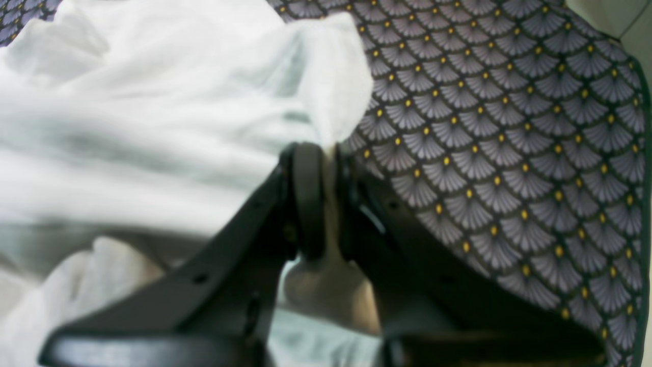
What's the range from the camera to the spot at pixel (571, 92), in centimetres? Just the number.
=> 23.1
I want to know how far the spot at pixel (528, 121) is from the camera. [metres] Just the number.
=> 0.226
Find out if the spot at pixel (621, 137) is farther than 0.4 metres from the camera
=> No.
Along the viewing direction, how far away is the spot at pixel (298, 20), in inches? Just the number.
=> 9.7
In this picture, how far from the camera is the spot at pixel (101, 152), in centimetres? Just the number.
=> 15.5
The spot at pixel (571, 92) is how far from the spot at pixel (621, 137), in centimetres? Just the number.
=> 5.1
